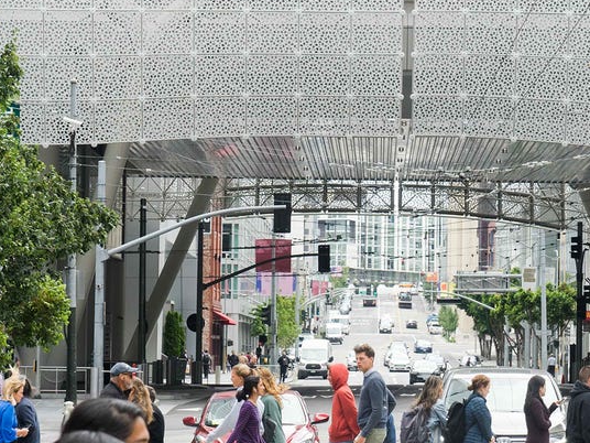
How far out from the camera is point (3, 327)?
1535 inches

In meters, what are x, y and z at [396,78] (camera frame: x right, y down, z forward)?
(3.19, -4.47, 55.99)

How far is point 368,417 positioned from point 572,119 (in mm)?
38901

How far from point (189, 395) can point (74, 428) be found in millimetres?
59734

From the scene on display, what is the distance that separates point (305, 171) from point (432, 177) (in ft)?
18.0

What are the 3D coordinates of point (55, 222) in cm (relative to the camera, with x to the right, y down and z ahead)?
(-443, 1, 3338)

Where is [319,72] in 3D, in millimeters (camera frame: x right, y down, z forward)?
(775, -4667, 55951)

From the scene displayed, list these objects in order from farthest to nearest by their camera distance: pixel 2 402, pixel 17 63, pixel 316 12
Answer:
pixel 316 12 > pixel 17 63 > pixel 2 402

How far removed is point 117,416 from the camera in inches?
191

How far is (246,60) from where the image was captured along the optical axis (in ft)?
183

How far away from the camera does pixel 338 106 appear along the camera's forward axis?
56537mm

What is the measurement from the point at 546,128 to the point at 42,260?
90.6 feet

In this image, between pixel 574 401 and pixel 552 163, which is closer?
pixel 574 401

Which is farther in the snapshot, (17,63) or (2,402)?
(17,63)

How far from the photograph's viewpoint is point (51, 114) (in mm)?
56604

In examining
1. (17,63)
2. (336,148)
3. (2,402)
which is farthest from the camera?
(336,148)

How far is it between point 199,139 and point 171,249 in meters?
18.4

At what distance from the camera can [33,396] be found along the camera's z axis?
5833 centimetres

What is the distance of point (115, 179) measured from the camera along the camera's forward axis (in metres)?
62.9

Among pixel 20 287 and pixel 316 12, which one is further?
pixel 316 12

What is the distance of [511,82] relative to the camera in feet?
184

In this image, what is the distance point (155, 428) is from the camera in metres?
17.4

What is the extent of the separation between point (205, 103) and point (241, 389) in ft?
126
